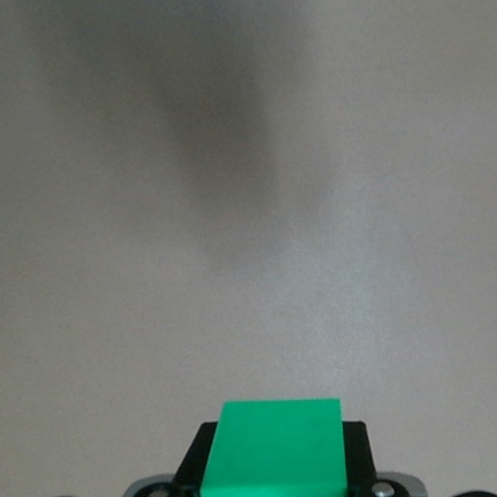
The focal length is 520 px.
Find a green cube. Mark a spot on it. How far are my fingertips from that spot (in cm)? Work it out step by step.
Where the fingertips would meet: pixel (283, 448), depth ~ 16.4 cm
Green cube: pixel (278, 488), depth ~ 11.7 cm
Forward = object depth - fingertip depth = 11.7 - 16.4 = -4.7 cm
Right of the fingertips ~ 0.2 cm
Down from the fingertips ~ -0.8 cm
Total distance = sqrt(forward**2 + right**2 + down**2) = sqrt((-4.7)**2 + 0.2**2 + (-0.8)**2) = 4.8 cm
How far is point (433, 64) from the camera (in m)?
0.294
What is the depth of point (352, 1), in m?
0.282
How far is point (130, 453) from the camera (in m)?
0.345
